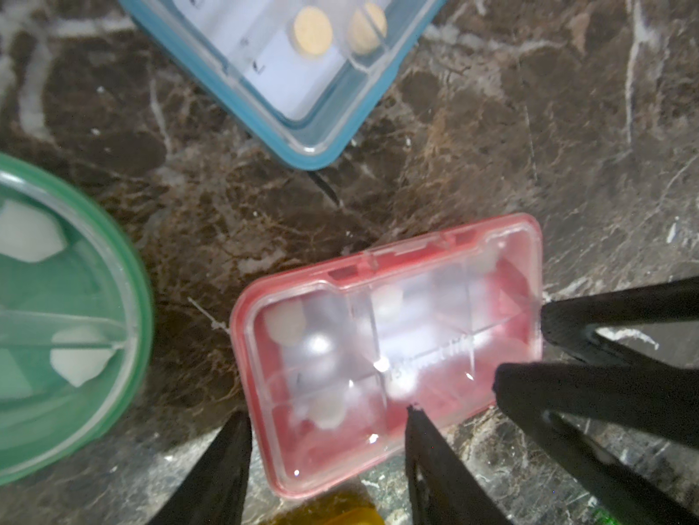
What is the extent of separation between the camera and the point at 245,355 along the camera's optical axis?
0.08 meters

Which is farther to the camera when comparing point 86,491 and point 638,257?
point 638,257

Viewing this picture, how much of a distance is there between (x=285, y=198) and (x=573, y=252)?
0.482 feet

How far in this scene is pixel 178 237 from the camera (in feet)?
0.28

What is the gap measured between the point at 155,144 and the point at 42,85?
0.089 feet

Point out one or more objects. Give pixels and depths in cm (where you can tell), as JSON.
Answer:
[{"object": "red pillbox", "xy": [387, 346]}, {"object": "blue rectangular pillbox", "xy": [295, 68], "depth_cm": 8.8}, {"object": "green round pillbox", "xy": [14, 318], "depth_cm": 6.9}]

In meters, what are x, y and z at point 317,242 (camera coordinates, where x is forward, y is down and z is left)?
(0.103, -0.007, 0.012)

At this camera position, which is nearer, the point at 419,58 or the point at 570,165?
the point at 419,58

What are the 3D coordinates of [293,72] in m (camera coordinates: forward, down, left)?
(0.088, -0.054, 0.017)

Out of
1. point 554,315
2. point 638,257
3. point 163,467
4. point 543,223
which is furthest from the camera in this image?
point 638,257

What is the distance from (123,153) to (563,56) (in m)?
0.17

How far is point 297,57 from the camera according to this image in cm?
8.7

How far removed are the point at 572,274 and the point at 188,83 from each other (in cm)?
18.6

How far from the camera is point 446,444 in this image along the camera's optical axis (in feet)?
0.26

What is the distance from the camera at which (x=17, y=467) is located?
6.5cm

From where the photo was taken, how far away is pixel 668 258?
0.19 meters

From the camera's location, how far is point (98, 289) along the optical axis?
0.07 meters

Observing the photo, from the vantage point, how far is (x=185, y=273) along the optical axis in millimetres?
88
